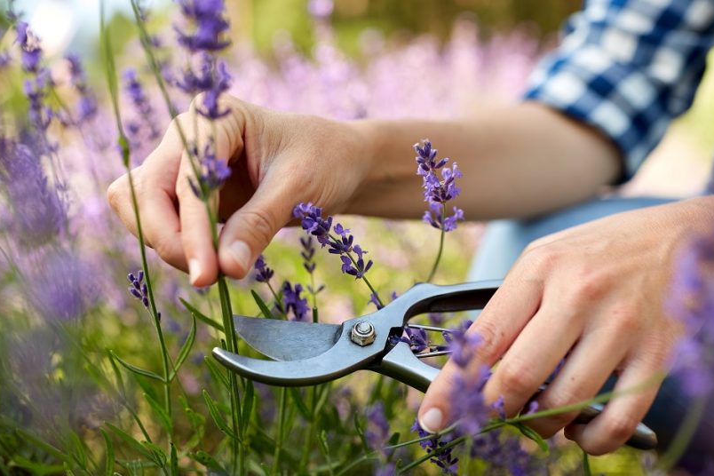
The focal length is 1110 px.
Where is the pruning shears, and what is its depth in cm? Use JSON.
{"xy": [369, 345], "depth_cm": 49.8}
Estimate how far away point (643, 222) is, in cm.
51.4
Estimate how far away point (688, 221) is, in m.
0.511
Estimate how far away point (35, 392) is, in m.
0.523
